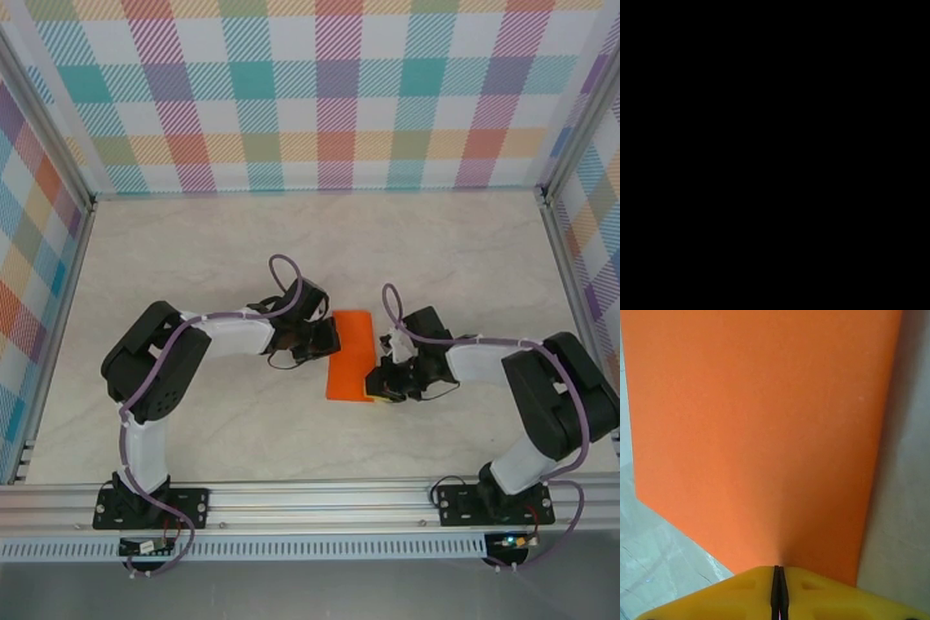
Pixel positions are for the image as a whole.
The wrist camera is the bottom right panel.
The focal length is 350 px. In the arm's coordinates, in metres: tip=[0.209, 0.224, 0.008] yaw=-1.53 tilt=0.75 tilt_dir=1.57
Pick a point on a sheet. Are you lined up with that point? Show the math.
Sheet: pixel (762, 399)
Going straight down, the gripper lands at: (785, 580)
Offset right in the image ≈ -0.005 m
Offset up in the image ≈ 0.050 m
Image right, in the arm's axes = (cos(yaw), sin(yaw)) = (cos(-1.53), sin(-1.53)) = (0.041, -0.999)
Image up, in the arm's axes = (-sin(yaw), cos(yaw)) = (0.999, 0.041)
Move = offset right · image right + offset up · image up = -0.005 · (0.041, -0.999) + 0.050 · (0.999, 0.041) = (0.050, 0.007) m
Goal = tip + move = (0.209, 0.224) + (0.050, 0.007) = (0.259, 0.231) m
Distance to move = √(0.050² + 0.007²) = 0.050 m
Lined up (within 0.02 m)? 0.050 ≥ 0.02, so no
